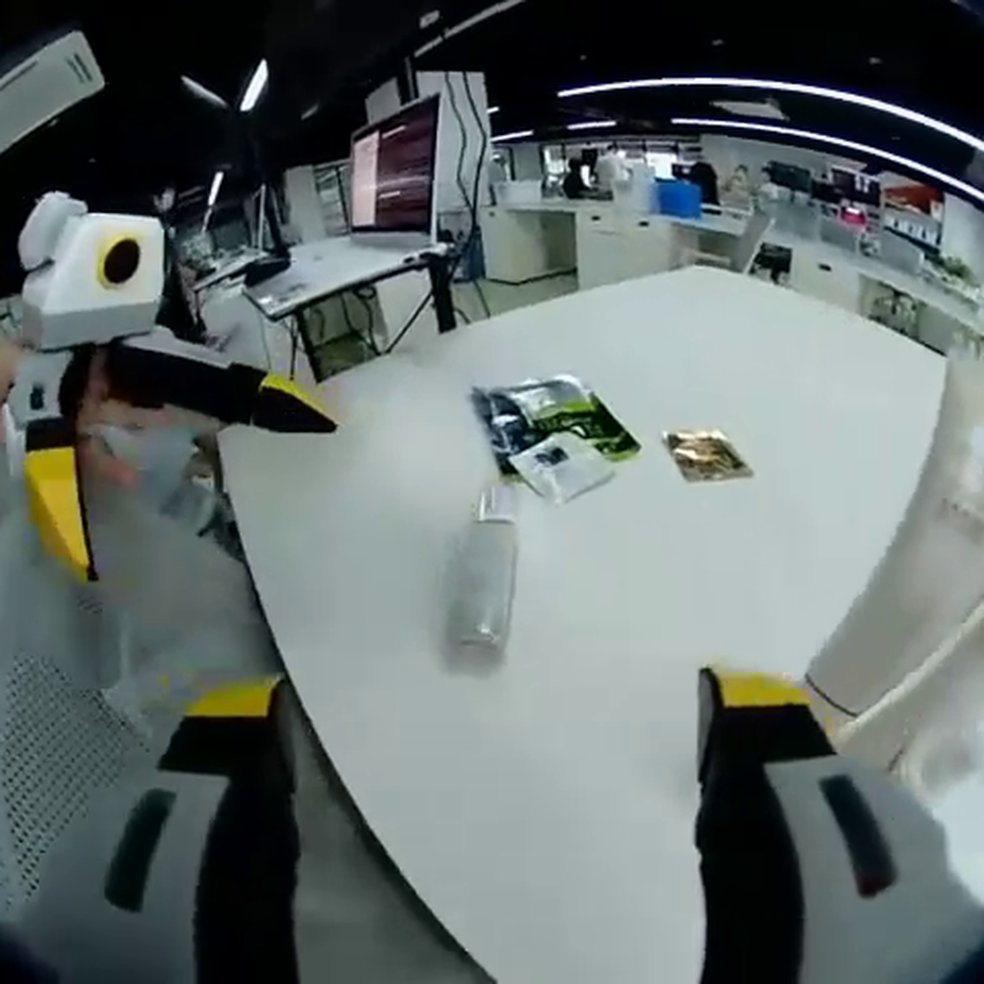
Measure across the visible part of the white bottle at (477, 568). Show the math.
True size ≈ 3.3 cm
Opposite edges: (455, 566), (514, 572)
Apparent size = √((514 - 455)² + (572 - 566)²) = 59 px
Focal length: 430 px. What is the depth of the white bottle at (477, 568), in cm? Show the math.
Depth = focal length · true size / apparent size = 430 · 3.3 / 59 = 24.1 cm
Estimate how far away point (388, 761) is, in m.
0.175
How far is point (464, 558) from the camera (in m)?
0.243
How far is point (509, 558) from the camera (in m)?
0.241
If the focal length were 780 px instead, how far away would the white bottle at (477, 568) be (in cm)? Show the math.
Depth = focal length · true size / apparent size = 780 · 3.3 / 59 = 43.6 cm
